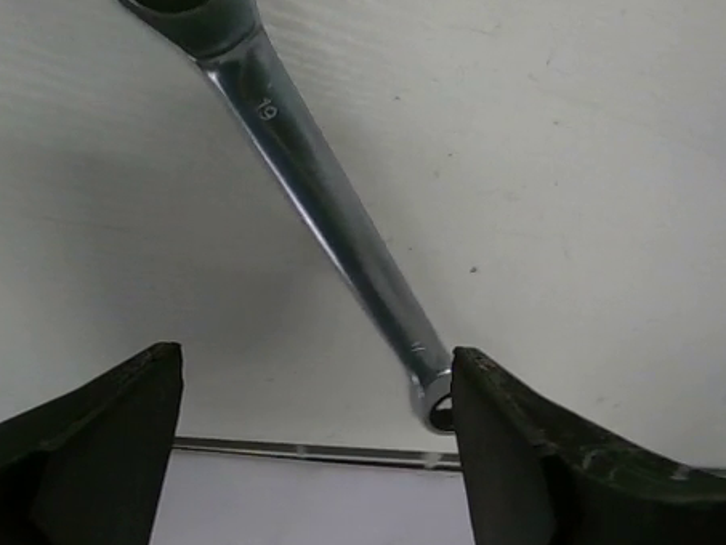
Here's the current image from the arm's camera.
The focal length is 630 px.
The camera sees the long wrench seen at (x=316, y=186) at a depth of 198 mm.
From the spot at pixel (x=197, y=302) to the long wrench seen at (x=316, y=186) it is 59 mm.
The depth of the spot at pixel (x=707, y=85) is 214 mm.
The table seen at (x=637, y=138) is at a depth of 219 mm.
